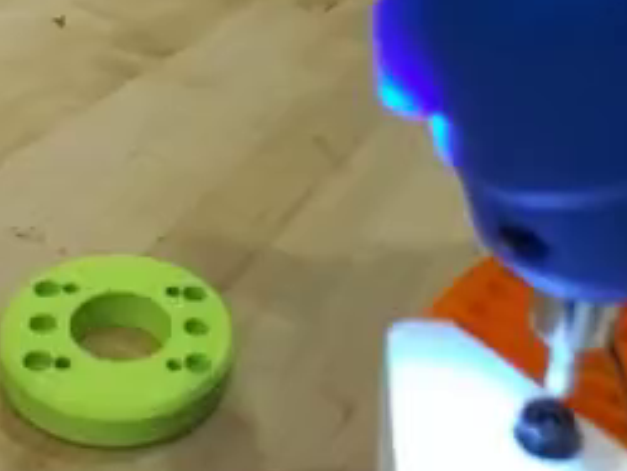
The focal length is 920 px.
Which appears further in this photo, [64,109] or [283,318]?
[64,109]

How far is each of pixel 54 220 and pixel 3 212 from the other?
0.075ft

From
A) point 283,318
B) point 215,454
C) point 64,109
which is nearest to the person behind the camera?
point 215,454

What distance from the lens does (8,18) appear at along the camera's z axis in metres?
0.569

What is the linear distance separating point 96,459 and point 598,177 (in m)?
0.255

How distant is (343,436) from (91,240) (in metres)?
0.150

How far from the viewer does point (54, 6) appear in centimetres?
59.1

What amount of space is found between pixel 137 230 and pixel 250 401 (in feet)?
0.370

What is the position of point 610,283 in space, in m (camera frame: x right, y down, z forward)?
(0.043, 0.007, 0.131)

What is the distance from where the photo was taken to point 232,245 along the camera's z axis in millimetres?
436

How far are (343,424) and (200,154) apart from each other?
0.188 m

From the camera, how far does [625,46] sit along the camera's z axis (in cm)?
10.5

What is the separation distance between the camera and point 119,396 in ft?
1.077

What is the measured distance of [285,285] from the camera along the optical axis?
1.376 ft

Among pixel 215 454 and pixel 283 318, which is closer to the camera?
pixel 215 454

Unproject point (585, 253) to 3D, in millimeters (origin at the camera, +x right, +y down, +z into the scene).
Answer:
(38, 2, 127)

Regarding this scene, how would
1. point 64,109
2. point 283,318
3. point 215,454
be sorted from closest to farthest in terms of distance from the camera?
point 215,454 < point 283,318 < point 64,109

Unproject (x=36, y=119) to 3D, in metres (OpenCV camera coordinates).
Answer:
(-0.146, -0.061, 0.487)

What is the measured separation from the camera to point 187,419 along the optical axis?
339 millimetres

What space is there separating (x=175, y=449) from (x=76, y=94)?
0.821 feet

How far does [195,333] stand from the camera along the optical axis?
0.367 meters

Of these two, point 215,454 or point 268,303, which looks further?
point 268,303

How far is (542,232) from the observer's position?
0.418 ft
